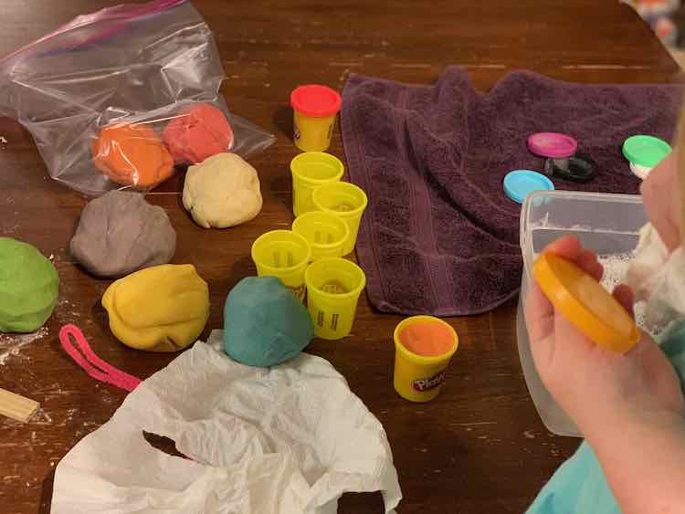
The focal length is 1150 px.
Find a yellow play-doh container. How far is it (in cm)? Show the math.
Pixel: (420, 366)
Edges: (416, 401), (426, 316)
Size in pixels = sqrt((426 - 416)**2 + (401 - 316)**2) = 86 px
True size ~ 7.4 cm
Distance = focal length * true size / size in pixels = 1150 * 7.4 / 86 = 99.0 cm
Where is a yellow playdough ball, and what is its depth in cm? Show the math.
Pixel: (158, 308)
Edges: (110, 316), (208, 298)
Size in pixels = sqrt((208 - 110)**2 + (316 - 298)**2) = 100 px
True size ~ 8.9 cm
Distance = focal length * true size / size in pixels = 1150 * 8.9 / 100 = 102.3 cm
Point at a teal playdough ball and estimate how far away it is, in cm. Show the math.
Pixel: (265, 322)
Edges: (233, 288), (294, 356)
Size in pixels = sqrt((294 - 233)**2 + (356 - 288)**2) = 91 px
True size ~ 8.0 cm
Distance = focal length * true size / size in pixels = 1150 * 8.0 / 91 = 101.1 cm
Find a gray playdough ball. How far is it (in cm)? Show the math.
Pixel: (122, 235)
Edges: (71, 240), (174, 231)
Size in pixels = sqrt((174 - 71)**2 + (240 - 231)**2) = 103 px
True size ~ 9.8 cm
Distance = focal length * true size / size in pixels = 1150 * 9.8 / 103 = 109.4 cm
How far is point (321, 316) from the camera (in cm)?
104.6
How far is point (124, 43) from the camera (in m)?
1.329
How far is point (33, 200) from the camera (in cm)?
117.7
